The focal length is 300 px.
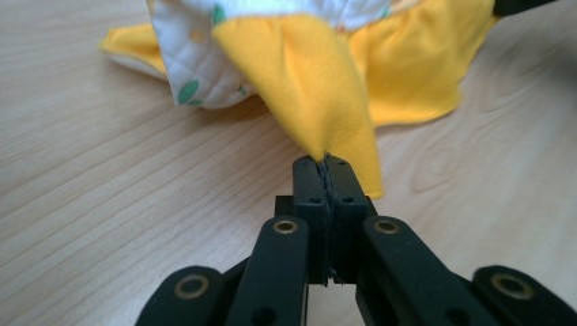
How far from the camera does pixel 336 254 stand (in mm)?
81

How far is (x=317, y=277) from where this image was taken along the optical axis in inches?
3.18

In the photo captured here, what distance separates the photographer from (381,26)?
175 millimetres

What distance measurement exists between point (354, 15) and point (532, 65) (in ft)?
0.59

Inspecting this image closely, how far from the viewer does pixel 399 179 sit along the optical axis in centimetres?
17.0

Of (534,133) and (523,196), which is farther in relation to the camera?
(534,133)

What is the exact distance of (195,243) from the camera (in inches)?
5.35

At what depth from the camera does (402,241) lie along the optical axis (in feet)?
0.22

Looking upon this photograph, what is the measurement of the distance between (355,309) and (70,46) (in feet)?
0.72

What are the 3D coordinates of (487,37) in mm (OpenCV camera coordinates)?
(173, -110, 255)

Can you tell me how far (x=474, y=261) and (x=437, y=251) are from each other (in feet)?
0.07

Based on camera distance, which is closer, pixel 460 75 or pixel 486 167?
pixel 486 167

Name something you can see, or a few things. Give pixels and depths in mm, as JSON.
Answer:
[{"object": "yellow cloth", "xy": [320, 87], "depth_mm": 108}]

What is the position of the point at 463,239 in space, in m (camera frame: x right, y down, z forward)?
(0.094, 0.041, 0.158)

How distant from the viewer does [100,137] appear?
15.3 centimetres

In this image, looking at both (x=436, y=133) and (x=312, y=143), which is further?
(x=436, y=133)

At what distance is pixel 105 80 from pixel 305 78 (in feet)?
0.43

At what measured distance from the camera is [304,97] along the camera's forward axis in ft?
0.35
